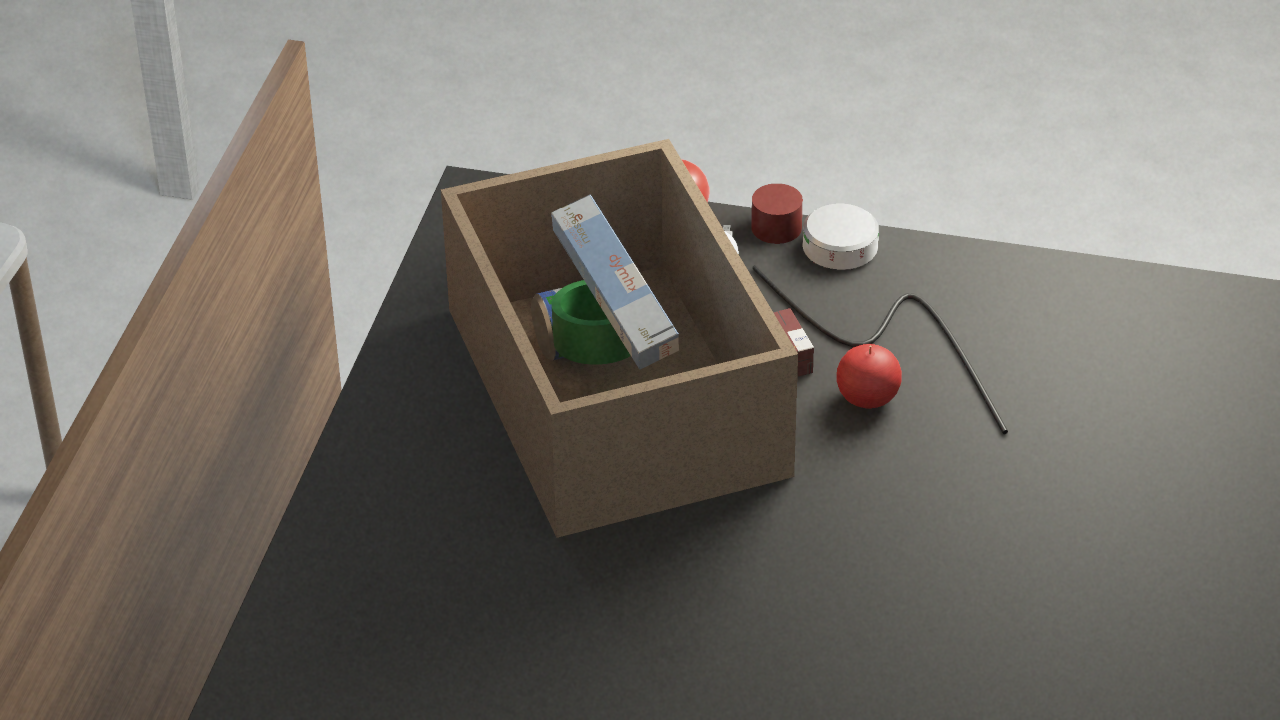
**Question:** what is distance of the can near x=840, y=236 to the camera
**Answer:** about 3.30 meters

**Question:** Tell me which of the box near x=615, y=282 and pixel x=413, y=214 sits nearer to the lens.
**Answer:** the box near x=615, y=282

**Question:** What's the range from the camera to the cylinder near x=777, y=213?
**Answer:** about 3.32 meters

**Question:** In three-dimensional space, how far apart are the box near x=615, y=282 and the cylinder near x=777, y=213?
**Answer:** about 0.35 meters

**Question:** Distance between pixel x=553, y=357 and the can near x=840, y=236 please
**Answer:** about 0.37 meters

**Question:** Compute the norm of the vector from pixel x=1253, y=280 to pixel x=712, y=164.
**Answer:** about 1.42 meters

**Question:** Along the viewing direction, how far away is pixel x=852, y=273?
**Answer:** about 3.31 meters

